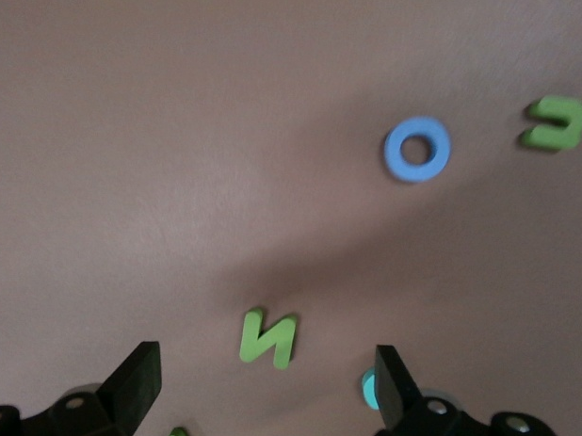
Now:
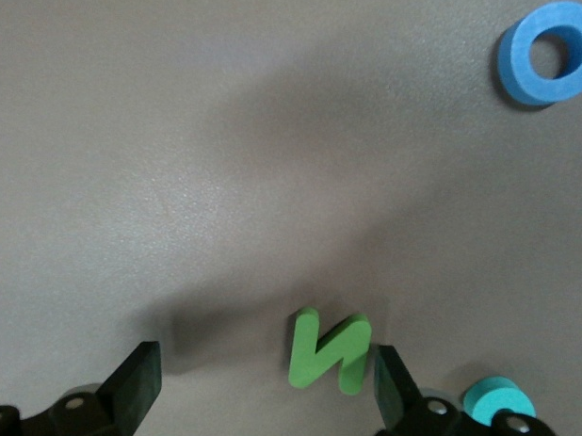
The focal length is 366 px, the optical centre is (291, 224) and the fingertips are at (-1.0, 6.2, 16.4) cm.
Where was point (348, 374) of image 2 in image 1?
[280, 355]
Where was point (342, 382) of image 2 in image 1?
[275, 360]
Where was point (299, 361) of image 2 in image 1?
[247, 343]
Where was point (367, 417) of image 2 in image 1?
[293, 387]
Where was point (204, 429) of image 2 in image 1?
[182, 388]
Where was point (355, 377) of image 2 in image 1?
[284, 357]
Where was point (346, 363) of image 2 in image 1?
[278, 347]
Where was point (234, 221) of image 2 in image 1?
[209, 248]
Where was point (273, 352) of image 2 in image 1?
[229, 337]
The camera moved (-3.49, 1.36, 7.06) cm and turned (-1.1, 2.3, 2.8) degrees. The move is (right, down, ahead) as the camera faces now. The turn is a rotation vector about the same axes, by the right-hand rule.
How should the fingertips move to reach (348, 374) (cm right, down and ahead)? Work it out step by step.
In image 1: (280, 355)
Lens distortion: small
With the camera's turn undone = (280, 355) rotated by (1.1, -2.3, -2.8) degrees = (272, 348)
Parallax in x = 272 - 348 = -76 px
Pixels from centre = 272 - 291 = -19 px
Depth = (focal length · move right - pixels from centre · move ahead) / parallax = (366 · (-3.49) - (-19) · 7.06) / (-76) = (-1277.34 - (-134.14)) / (-76) = -1143.2 / (-76) = 15.0 cm
Right of the camera = (x - centre x) · depth / focal length = (348 - 291) · 15.0 / 366 = 2.3 cm
Down from the camera = (y - centre y) · depth / focal length = (374 - 224) · 15.0 / 366 = 6.1 cm
From the fingertips = (right, down, depth) - fingertips = (2.3, 6.1, 15.0) - (-1.0, 6.2, 16.4) = (3.3, -0.1, -1.4) cm
Would closing now pinch that exact spot? maybe
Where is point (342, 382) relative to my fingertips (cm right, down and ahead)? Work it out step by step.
In image 1: (275, 360)
Lens distortion: small
With the camera's turn undone = (275, 360) rotated by (1.1, -2.3, -2.8) degrees = (267, 353)
Parallax in x = 267 - 342 = -75 px
Pixels from centre = 267 - 291 = -24 px
Depth = (focal length · move right - pixels from centre · move ahead) / parallax = (366 · (-3.49) - (-24) · 7.06) / (-75) = (-1277.34 - (-169.44)) / (-75) = -1107.9 / (-75) = 14.8 cm
Right of the camera = (x - centre x) · depth / focal length = (342 - 291) · 14.8 / 366 = 2.1 cm
Down from the camera = (y - centre y) · depth / focal length = (382 - 224) · 14.8 / 366 = 6.4 cm
From the fingertips = (right, down, depth) - fingertips = (2.1, 6.4, 14.8) - (-1.0, 6.2, 16.4) = (3.1, 0.2, -1.6) cm
Would closing now pinch that exact spot? maybe
